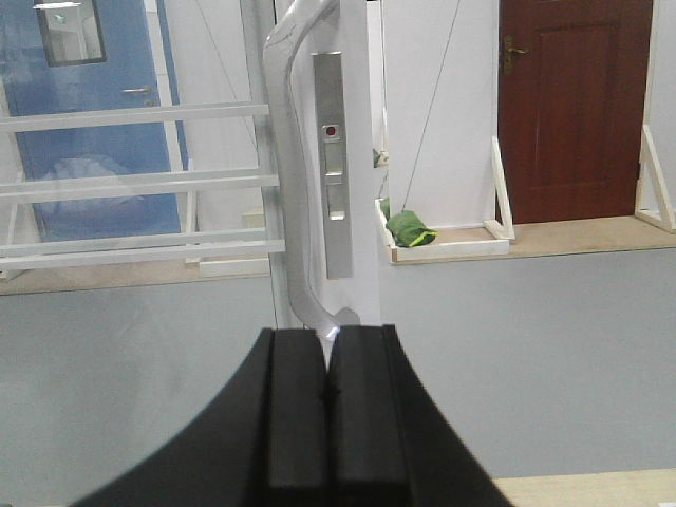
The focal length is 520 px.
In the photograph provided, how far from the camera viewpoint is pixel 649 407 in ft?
5.057

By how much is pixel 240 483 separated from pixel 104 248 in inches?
20.02

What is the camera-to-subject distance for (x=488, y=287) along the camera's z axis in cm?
242.8

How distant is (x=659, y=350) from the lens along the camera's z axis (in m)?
1.841

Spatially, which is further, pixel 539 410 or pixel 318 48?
pixel 539 410

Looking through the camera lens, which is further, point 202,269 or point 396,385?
point 202,269

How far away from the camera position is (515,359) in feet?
6.023

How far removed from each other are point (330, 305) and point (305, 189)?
138 mm

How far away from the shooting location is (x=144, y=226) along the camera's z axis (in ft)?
1.742

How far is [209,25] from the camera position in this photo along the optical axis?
539 millimetres

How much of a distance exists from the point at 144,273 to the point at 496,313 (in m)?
1.877

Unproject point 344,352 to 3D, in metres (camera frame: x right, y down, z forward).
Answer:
(0.003, 0.023, 0.101)

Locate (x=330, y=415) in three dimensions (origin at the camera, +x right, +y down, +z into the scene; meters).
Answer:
(0.000, 0.030, 0.087)

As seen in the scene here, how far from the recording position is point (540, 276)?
2.511 meters

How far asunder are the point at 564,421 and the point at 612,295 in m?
0.982

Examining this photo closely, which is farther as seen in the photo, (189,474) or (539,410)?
(539,410)

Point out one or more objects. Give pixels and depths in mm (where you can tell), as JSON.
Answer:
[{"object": "long metal lock plate", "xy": [335, 169], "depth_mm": 498}, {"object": "green bag", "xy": [409, 227]}, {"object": "dark red door", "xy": [570, 105]}]

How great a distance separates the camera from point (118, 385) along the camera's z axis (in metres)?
0.594
